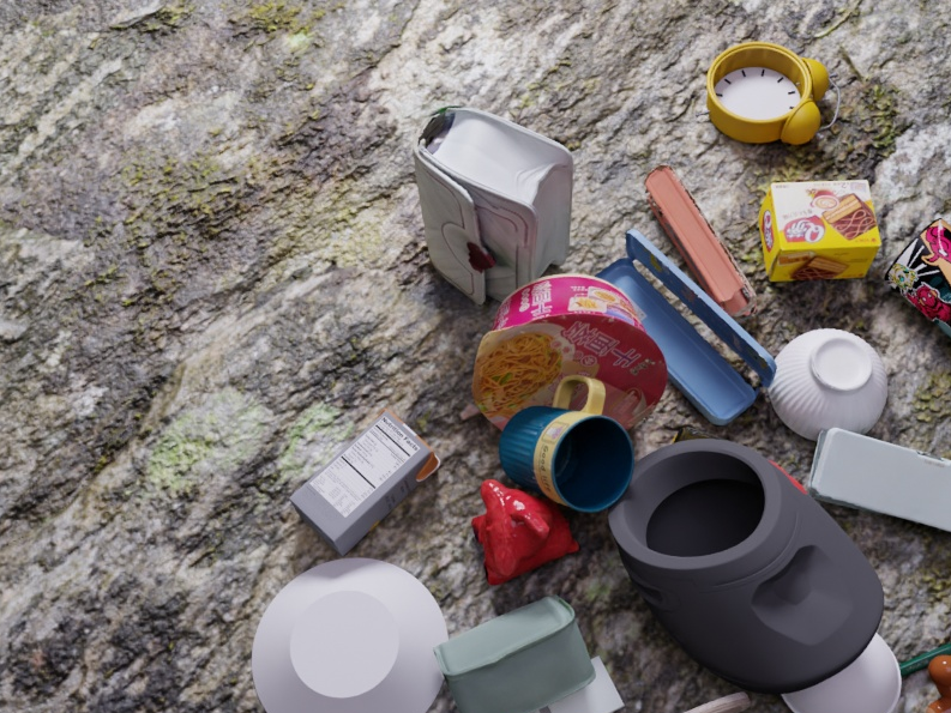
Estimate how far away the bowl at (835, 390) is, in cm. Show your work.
Edges: (767, 389), (888, 388)
Actual span ≈ 11.8 cm
Span in the image = sqrt((888 - 767)^2 + (389 - 388)^2) = 121 px
Focal length ≈ 1100 px
Distance = focal length * actual span / span in the image = 1100 * 11.8 / 121 = 107.3 cm
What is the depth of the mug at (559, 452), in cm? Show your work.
Edges: (576, 375), (576, 511)
Actual span ≈ 12.1 cm
Span in the image = 511 - 375 = 136 px
Distance = focal length * actual span / span in the image = 1100 * 12.1 / 136 = 97.9 cm
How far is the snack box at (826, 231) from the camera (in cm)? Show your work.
Edges: (760, 231), (879, 231)
Actual span ≈ 12.3 cm
Span in the image = 879 - 760 = 119 px
Distance = focal length * actual span / span in the image = 1100 * 12.3 / 119 = 113.7 cm
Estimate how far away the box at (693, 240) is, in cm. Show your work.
Edges: (649, 172), (745, 316)
Actual span ≈ 18.0 cm
Span in the image = sqrt((745 - 649)^2 + (316 - 172)^2) = 173 px
Distance = focal length * actual span / span in the image = 1100 * 18.0 / 173 = 114.5 cm
